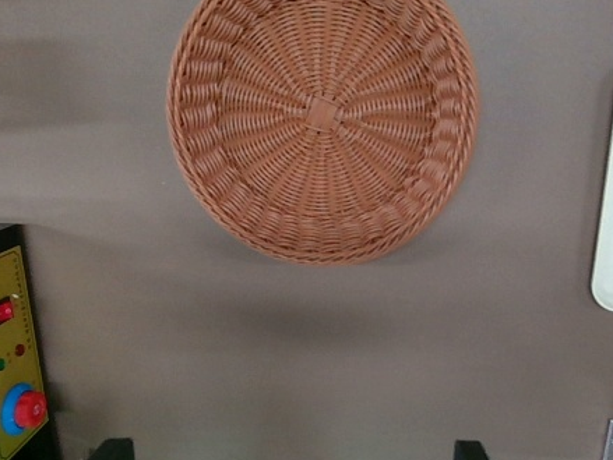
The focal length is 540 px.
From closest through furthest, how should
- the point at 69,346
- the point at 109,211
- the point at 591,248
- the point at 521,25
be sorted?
the point at 521,25 → the point at 591,248 → the point at 109,211 → the point at 69,346

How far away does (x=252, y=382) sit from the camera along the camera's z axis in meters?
0.657

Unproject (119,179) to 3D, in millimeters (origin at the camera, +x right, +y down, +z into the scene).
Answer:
(-205, -55, 617)

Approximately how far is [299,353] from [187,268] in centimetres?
16.4

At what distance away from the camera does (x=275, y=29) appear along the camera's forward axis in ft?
1.790

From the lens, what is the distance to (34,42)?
593 mm

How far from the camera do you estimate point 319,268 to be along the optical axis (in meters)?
0.611

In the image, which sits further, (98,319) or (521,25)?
(98,319)

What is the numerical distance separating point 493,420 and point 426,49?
432 mm

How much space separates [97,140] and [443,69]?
371 millimetres

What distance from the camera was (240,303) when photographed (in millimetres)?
634

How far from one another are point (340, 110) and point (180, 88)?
0.506 ft

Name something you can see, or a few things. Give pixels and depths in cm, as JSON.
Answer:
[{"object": "basket", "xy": [324, 101], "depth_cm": 55.4}]

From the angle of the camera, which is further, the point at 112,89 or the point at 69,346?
the point at 69,346

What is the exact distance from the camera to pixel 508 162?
558 mm

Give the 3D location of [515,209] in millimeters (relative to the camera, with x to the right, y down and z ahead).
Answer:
(224, -21, 568)

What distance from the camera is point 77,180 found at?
0.623 m

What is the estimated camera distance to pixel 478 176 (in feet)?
1.854
